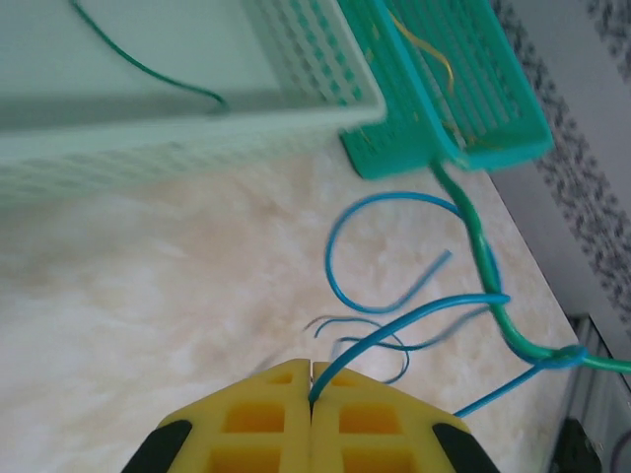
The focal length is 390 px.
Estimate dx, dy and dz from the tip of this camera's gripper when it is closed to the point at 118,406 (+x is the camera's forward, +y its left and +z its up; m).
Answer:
(0.097, 0.095, -0.049)

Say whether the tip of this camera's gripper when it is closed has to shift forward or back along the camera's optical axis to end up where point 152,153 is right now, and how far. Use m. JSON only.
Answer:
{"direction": "forward", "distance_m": 0.093}

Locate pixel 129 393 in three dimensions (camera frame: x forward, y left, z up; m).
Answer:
(0.196, 0.091, -0.078)

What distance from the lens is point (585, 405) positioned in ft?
1.63

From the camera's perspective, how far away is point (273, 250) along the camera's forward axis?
0.28 m

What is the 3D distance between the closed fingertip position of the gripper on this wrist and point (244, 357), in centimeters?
15.7

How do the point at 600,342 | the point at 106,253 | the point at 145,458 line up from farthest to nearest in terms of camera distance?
the point at 600,342 > the point at 106,253 > the point at 145,458

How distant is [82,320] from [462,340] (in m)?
0.33

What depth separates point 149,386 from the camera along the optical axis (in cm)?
20.2

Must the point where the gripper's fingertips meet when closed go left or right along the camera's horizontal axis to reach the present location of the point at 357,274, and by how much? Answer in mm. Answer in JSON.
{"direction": "right", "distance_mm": 40}

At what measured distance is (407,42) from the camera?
49.9 centimetres

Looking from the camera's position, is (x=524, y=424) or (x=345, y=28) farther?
(x=524, y=424)

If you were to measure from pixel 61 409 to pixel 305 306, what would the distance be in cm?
15.5

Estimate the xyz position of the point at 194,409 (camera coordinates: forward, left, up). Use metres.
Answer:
(0.068, 0.020, -0.030)

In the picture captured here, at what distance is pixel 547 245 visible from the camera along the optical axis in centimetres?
60.6

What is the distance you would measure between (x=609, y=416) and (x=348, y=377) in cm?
64.4

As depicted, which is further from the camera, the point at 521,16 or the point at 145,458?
the point at 521,16

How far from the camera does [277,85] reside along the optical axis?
0.33m

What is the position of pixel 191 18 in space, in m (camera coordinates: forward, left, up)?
(0.302, 0.092, 0.174)

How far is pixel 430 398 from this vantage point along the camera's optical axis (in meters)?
0.33

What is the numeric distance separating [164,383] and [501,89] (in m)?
0.46

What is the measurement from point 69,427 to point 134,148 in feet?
0.43

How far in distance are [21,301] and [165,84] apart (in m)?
0.17

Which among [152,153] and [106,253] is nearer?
[152,153]

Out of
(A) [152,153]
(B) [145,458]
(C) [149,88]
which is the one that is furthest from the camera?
(C) [149,88]

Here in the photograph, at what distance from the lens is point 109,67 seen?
0.25 meters

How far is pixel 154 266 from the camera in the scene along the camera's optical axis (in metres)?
0.23
